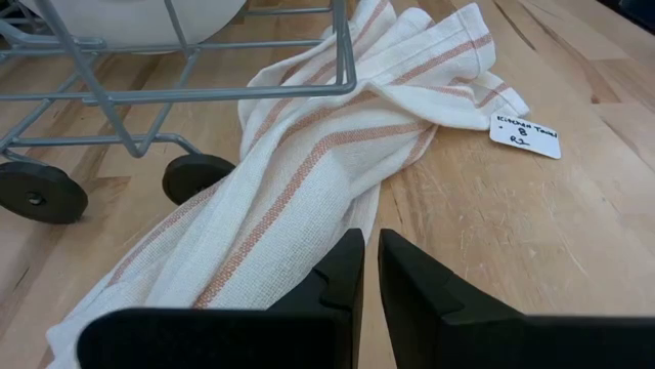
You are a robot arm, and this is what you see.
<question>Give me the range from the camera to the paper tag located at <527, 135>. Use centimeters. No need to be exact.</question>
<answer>approx. 24 cm</answer>
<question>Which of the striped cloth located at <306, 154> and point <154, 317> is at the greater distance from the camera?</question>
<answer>the striped cloth located at <306, 154></answer>
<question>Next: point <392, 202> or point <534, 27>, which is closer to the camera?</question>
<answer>point <392, 202></answer>
